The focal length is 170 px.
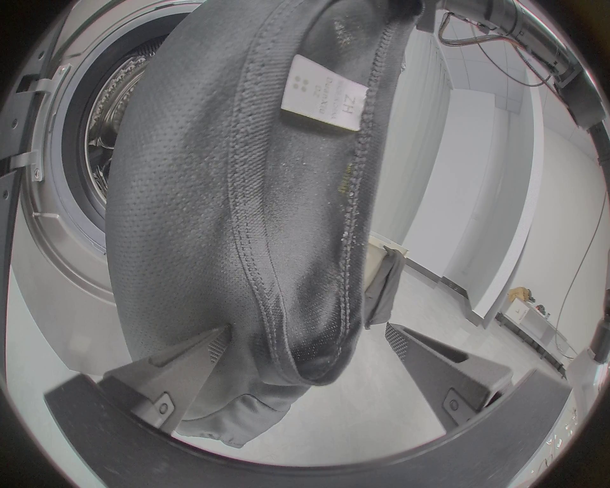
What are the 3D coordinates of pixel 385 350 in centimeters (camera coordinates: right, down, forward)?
(32.5, 42.9, 54.8)

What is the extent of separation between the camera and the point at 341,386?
373 millimetres

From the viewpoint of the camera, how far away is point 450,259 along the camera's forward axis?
1694 mm

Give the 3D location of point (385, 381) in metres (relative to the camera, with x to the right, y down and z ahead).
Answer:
(0.268, 0.456, 0.413)

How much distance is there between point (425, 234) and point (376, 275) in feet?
6.520

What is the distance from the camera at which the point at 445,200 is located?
1707 mm

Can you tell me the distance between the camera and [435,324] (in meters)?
0.833

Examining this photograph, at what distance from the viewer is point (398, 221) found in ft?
5.747

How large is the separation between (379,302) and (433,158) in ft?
7.370

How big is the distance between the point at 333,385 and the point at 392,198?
5.157 feet

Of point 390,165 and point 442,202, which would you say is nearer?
point 390,165

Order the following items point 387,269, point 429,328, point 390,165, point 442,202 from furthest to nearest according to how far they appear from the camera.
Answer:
1. point 442,202
2. point 390,165
3. point 429,328
4. point 387,269

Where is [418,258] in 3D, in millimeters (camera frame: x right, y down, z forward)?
(1557, 200, 1972)

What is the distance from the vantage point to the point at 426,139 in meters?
1.379

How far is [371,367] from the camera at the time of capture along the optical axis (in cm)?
46.1

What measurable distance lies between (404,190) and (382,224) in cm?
44.6

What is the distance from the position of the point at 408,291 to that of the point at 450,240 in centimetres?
120.9

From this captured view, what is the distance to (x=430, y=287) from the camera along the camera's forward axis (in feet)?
5.024

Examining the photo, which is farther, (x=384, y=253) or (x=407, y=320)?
(x=407, y=320)

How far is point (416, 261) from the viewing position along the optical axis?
78.71 inches

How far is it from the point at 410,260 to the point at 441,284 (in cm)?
55.3

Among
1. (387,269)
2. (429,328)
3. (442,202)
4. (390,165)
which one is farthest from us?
(442,202)
